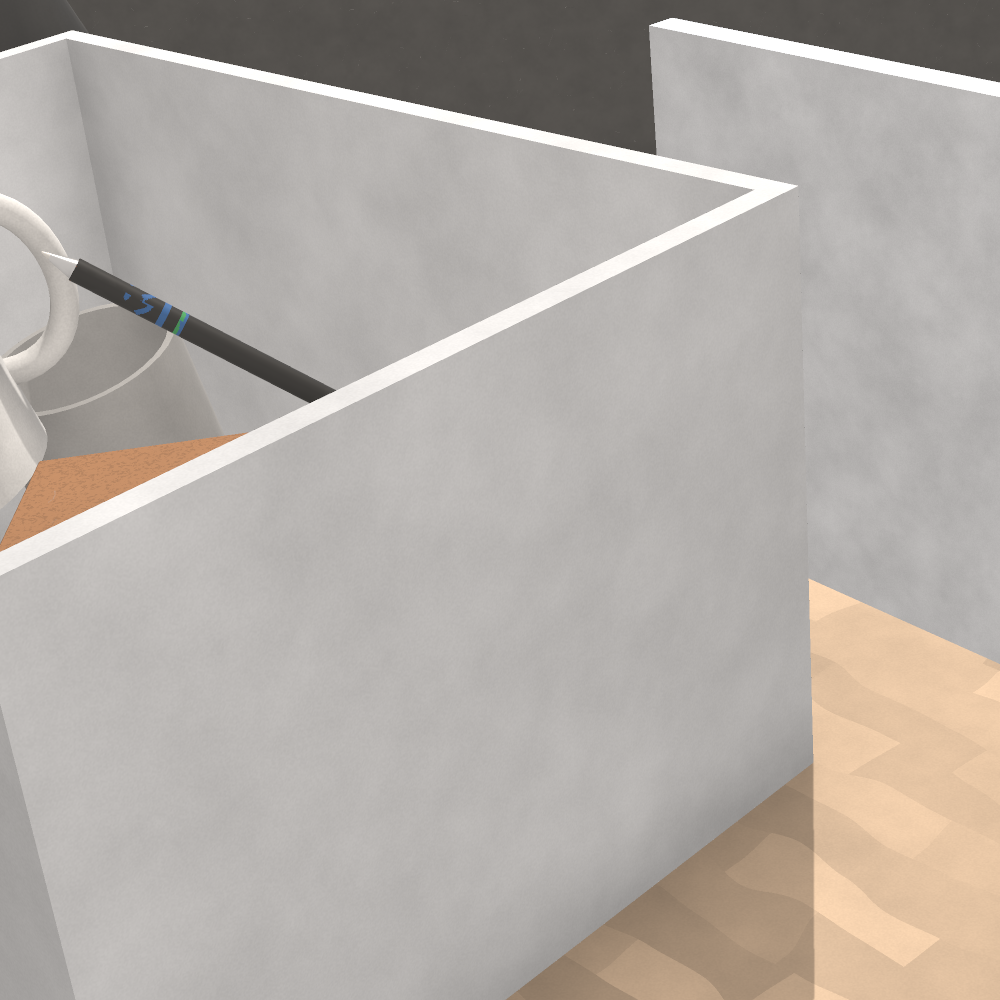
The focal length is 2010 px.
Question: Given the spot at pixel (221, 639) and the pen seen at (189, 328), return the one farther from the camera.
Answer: The pen seen at (189, 328)

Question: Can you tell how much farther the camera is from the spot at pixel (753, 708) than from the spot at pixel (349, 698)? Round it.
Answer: 15 cm

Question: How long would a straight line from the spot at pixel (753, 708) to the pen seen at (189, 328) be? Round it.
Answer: 23 cm

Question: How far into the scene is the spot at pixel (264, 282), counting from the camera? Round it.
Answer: 84 cm

